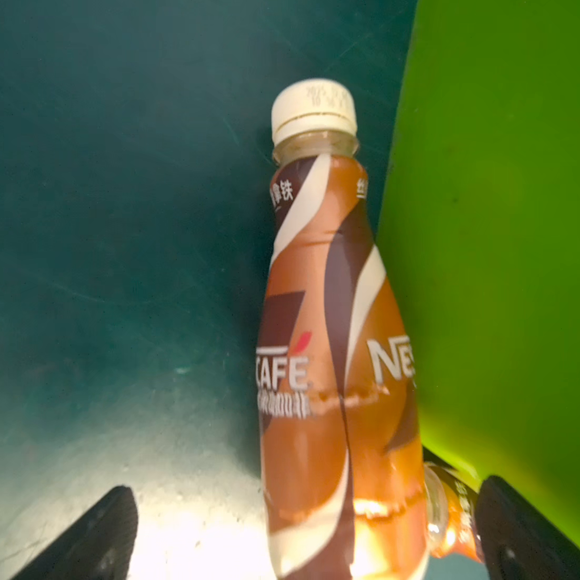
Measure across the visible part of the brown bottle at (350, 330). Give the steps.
Real size ≈ 4.8 cm
Endpoints: (258, 338), (403, 326)
Size in pixels = √((403 - 258)² + (338 - 326)²) = 145 px
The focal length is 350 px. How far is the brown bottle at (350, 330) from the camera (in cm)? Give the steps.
Distance = focal length × real size / size in pixels = 350 × 4.8 / 145 = 11.6 cm
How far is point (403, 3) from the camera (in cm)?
16.8
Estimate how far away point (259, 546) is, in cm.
15.8
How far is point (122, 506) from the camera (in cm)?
8.6
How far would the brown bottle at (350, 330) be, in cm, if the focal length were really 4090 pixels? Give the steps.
Distance = focal length × real size / size in pixels = 4090 × 4.8 / 145 = 135.4 cm
